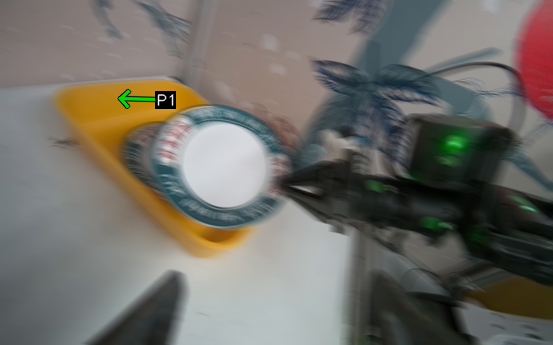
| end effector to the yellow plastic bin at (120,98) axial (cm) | 33 |
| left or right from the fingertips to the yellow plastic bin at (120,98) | left |
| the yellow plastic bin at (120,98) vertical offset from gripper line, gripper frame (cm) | up 3 |
